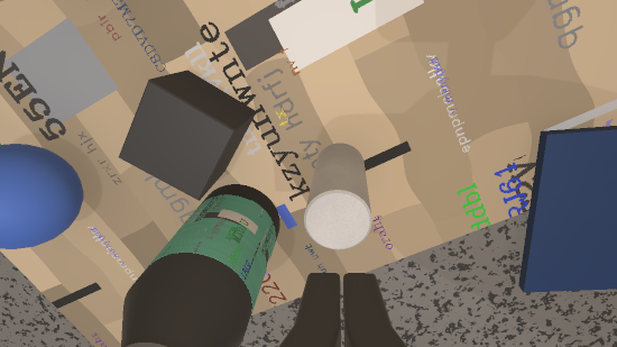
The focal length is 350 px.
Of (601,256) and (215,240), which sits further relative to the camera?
(601,256)

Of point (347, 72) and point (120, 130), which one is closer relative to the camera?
point (347, 72)

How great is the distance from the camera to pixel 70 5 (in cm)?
19.3

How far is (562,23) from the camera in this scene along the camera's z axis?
17.2 centimetres

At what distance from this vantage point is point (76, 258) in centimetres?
25.6

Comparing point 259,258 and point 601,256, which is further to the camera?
point 601,256

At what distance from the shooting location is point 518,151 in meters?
0.197

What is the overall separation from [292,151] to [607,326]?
9.98 inches

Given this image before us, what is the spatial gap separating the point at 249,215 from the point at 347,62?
0.098 meters

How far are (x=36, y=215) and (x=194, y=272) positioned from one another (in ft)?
0.347

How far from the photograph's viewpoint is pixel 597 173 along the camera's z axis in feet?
0.624

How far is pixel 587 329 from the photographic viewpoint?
0.240 m

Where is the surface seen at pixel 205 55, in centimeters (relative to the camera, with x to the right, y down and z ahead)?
(-5.5, -6.4, 19.6)

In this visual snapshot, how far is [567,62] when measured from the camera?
0.178 meters

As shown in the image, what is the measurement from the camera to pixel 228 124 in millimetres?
166

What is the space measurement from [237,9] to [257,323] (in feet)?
0.699

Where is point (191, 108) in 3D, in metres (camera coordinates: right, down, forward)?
(-0.053, -0.029, 0.162)
